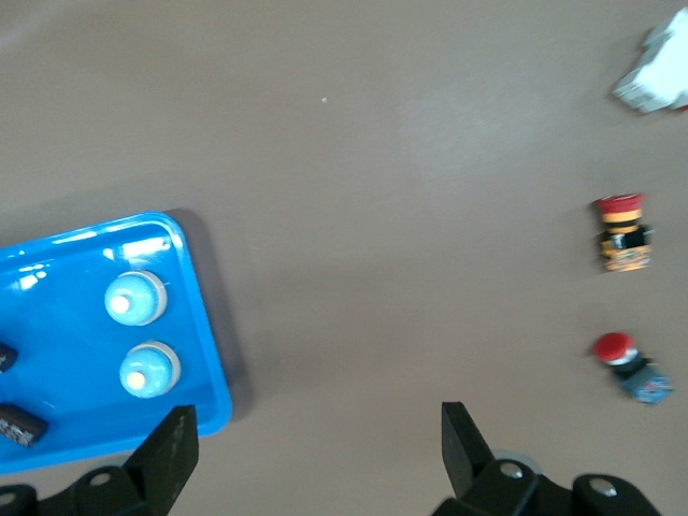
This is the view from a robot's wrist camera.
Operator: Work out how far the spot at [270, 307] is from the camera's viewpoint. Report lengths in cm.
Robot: 48.7 cm.
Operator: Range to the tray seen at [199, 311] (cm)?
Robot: 45.9 cm.
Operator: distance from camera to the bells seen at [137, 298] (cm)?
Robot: 45.8 cm.
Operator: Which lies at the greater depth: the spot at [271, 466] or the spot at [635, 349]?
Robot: The spot at [271, 466].
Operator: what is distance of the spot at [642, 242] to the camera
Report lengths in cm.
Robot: 42.1 cm.
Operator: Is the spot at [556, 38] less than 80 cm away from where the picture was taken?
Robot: Yes.
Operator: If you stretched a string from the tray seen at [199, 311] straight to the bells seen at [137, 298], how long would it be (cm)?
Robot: 7.1 cm.
